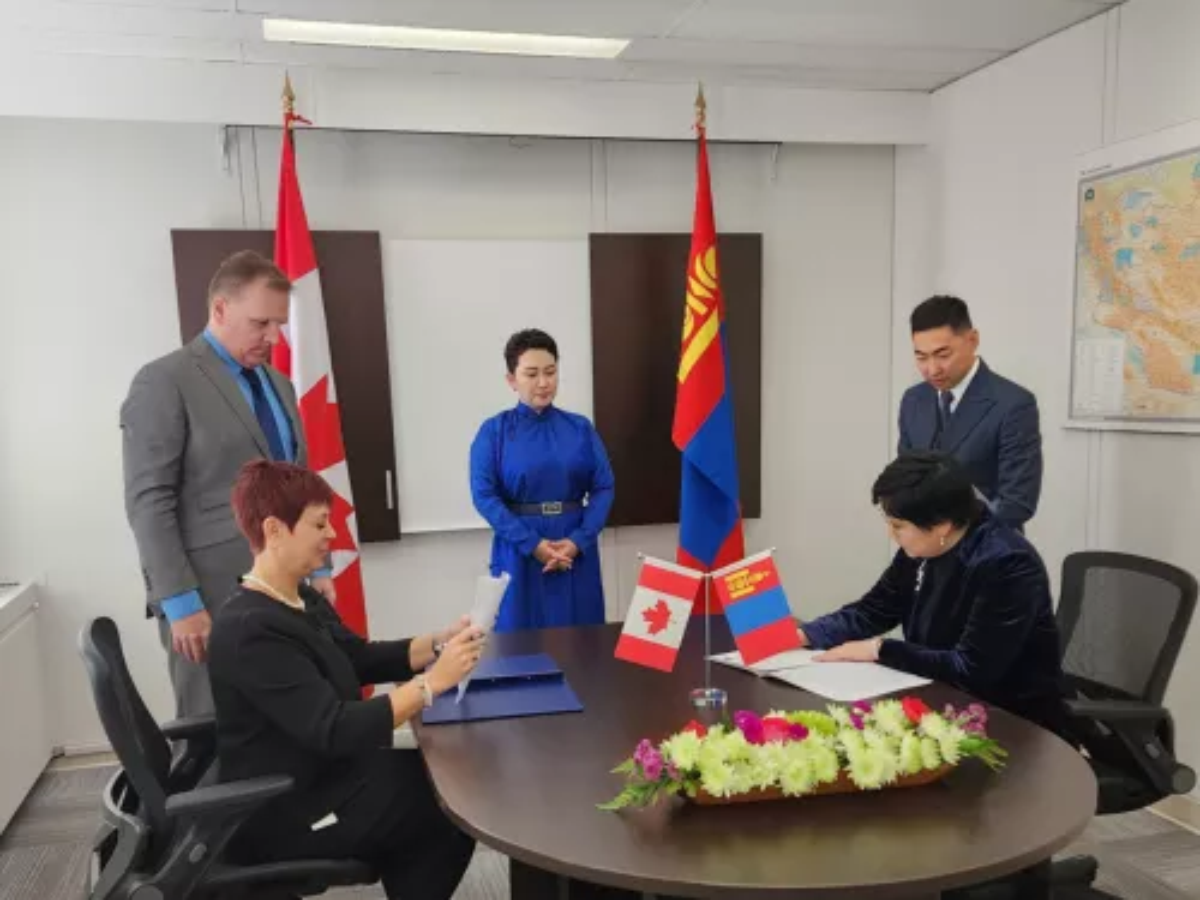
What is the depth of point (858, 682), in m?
1.822
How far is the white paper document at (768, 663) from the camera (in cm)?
198.3
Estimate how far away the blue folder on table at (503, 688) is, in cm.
184.5
